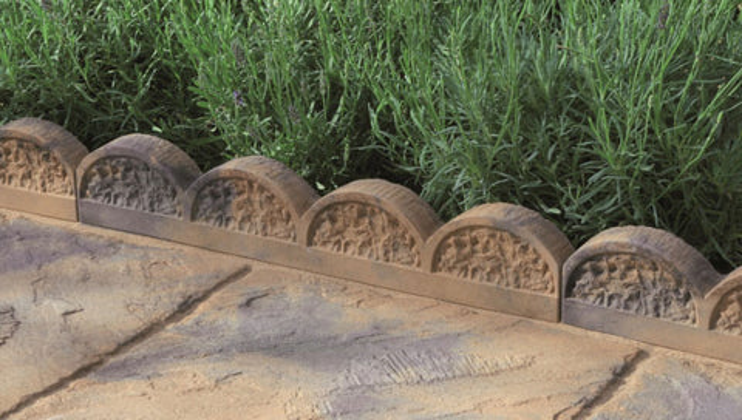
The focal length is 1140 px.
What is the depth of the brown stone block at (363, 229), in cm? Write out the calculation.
Endpoints: (311, 206), (433, 232)
Physical span ≈ 34.6 cm
Span in pixels = √((433 − 311)² + (232 − 206)²) = 125 px
Distance = focal length × physical span ÷ span in pixels = 1140 × 34.6 ÷ 125 = 315.6 cm
